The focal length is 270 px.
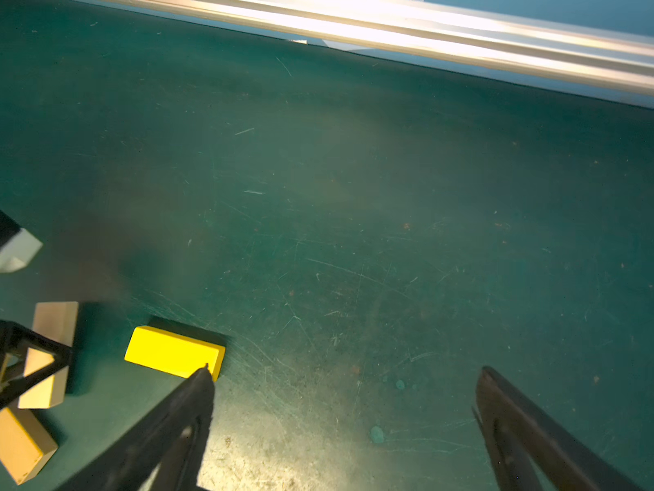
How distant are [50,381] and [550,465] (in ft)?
1.205

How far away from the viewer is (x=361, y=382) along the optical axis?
272mm

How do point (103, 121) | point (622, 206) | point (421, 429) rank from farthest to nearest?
point (103, 121), point (622, 206), point (421, 429)

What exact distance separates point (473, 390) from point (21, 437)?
0.430m

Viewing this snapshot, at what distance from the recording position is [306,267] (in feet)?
0.985

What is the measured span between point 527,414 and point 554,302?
0.879 feet

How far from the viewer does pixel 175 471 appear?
0.083 metres

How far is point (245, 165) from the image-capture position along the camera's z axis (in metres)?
0.332

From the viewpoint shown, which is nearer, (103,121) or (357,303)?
(357,303)

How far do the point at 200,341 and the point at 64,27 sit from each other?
0.474 metres

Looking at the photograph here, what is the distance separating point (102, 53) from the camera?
1.273ft

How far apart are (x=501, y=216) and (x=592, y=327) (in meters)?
0.132

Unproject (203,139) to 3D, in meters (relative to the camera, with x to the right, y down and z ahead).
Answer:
(-0.153, -0.122, 0.344)

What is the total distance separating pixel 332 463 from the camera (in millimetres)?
260

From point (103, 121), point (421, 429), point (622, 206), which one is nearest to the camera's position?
point (421, 429)

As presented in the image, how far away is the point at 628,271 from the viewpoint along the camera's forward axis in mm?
272

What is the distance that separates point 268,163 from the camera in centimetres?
33.0

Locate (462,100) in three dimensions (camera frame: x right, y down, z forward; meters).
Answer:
(0.167, -0.166, 0.327)

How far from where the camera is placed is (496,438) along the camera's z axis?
3.36 inches

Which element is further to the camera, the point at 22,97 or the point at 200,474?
the point at 22,97

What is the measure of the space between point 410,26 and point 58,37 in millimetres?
490

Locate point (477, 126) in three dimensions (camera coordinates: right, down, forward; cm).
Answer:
(18.0, -13.3, 31.8)

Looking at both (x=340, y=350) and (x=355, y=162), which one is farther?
(x=355, y=162)
